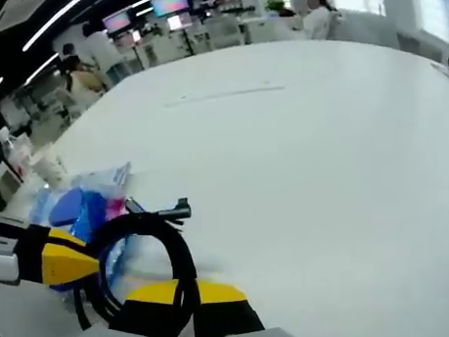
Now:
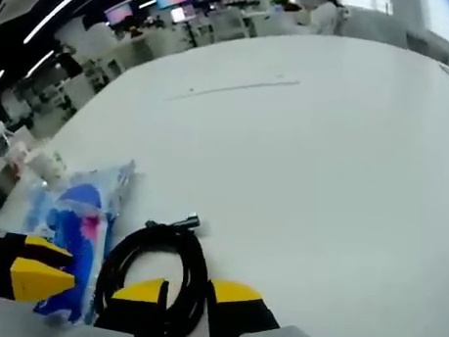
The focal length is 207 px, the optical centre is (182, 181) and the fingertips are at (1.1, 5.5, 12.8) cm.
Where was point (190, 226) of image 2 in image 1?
[180, 217]
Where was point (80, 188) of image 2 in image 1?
[80, 189]
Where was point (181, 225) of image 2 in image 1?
[169, 215]
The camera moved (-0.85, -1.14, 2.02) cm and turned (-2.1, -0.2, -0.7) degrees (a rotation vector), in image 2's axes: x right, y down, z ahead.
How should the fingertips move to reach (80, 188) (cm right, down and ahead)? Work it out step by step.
Match in image 1: (80, 189)
Lens distortion: too large to triangulate
Depth ≈ 29.3 cm
Right of the camera ≈ -15.7 cm
Down from the camera ≈ 1.1 cm
From the fingertips = (right, down, depth) - fingertips = (-15.7, 1.1, 29.3) - (1.1, 5.5, 12.8) = (-16.8, -4.4, 16.5) cm
If I closed now, would that point be between the fingertips? no
